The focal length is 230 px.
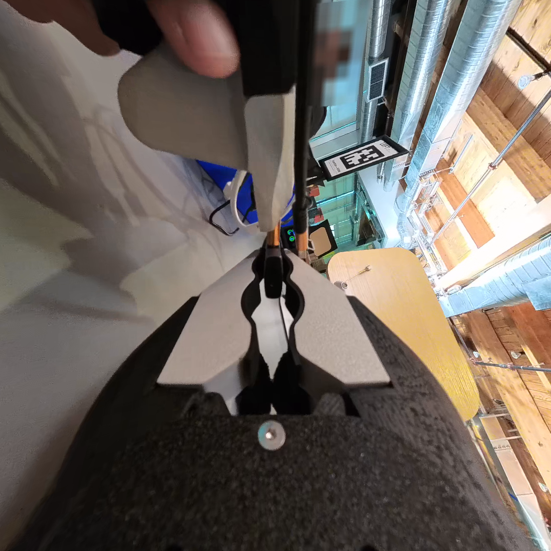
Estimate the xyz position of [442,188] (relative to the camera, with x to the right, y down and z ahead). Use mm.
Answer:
(2940, -1519, 4058)

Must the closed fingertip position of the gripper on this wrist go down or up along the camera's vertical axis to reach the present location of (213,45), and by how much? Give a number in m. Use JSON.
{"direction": "up", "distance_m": 0.045}

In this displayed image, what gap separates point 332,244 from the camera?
2847 mm

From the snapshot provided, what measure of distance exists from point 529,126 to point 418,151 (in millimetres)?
1319

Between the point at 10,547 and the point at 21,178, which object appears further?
the point at 21,178

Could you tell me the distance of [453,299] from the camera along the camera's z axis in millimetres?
3692

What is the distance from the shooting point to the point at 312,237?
3.04 metres

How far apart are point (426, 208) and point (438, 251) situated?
1.06 meters

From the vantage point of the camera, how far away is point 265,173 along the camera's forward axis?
85mm

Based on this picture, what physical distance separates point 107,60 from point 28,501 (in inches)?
9.88

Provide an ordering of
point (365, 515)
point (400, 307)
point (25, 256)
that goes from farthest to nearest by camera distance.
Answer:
point (400, 307) > point (25, 256) > point (365, 515)

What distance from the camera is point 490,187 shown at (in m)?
3.41

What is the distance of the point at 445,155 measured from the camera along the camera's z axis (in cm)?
416.2

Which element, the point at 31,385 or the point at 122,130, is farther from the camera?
the point at 122,130

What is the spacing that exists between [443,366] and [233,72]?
0.54 m

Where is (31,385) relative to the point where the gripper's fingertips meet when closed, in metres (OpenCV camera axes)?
(-0.081, 0.052, -0.075)

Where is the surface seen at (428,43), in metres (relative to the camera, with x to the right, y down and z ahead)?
(1.856, -2.819, 2.808)

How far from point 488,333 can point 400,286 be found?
540.0 centimetres

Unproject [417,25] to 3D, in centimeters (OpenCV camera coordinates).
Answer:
(171.5, -302.5, 279.9)

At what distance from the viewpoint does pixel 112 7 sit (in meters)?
0.06

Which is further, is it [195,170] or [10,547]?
[195,170]

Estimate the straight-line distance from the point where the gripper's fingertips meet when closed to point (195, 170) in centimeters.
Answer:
18.4

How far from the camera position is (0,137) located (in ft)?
0.30

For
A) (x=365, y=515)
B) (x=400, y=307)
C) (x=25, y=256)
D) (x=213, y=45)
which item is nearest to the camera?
(x=365, y=515)

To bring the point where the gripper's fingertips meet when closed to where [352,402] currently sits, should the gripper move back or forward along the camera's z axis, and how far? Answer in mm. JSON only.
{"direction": "back", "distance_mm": 92}

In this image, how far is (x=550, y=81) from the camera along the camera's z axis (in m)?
2.31

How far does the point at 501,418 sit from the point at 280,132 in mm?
6520
